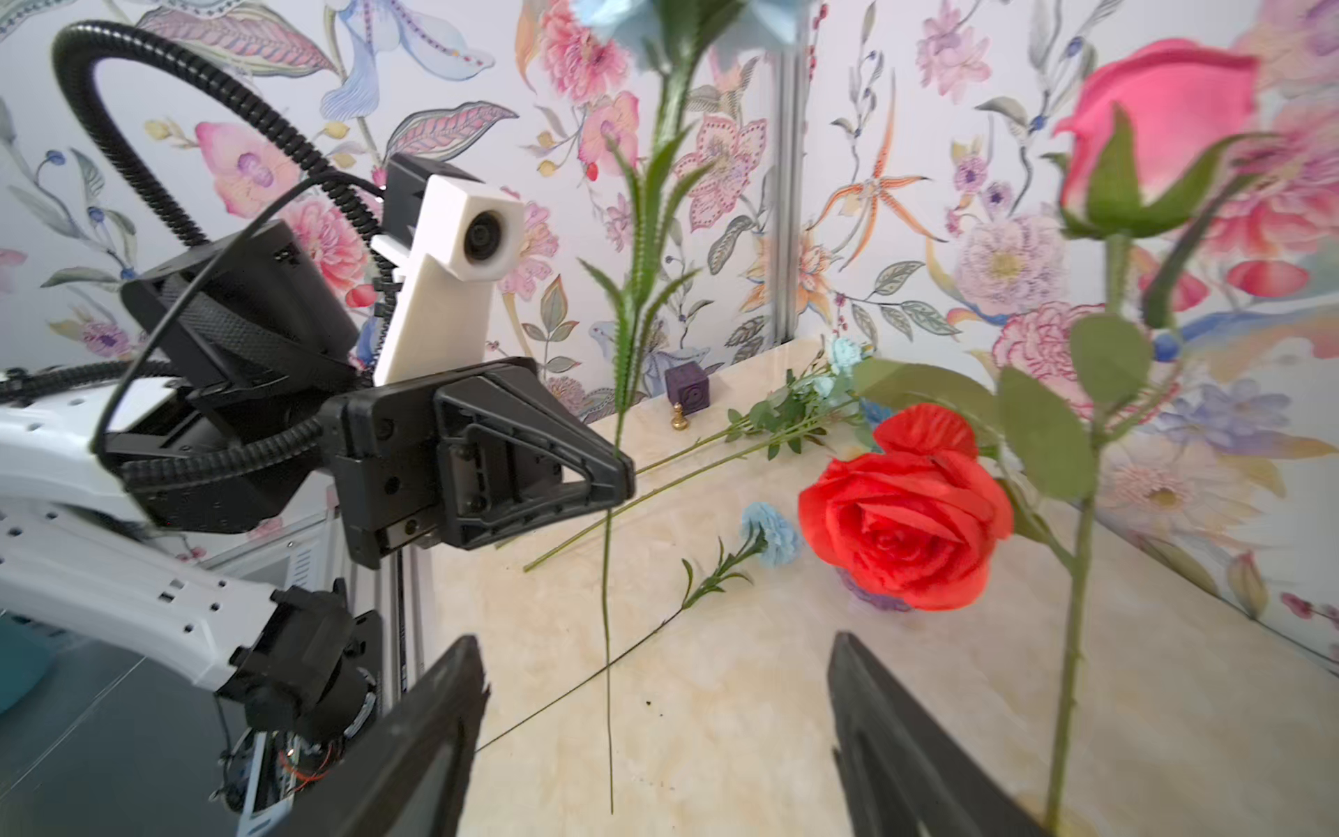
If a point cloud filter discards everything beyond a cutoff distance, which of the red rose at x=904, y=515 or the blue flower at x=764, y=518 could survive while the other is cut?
the red rose
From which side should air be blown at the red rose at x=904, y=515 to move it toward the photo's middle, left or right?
right
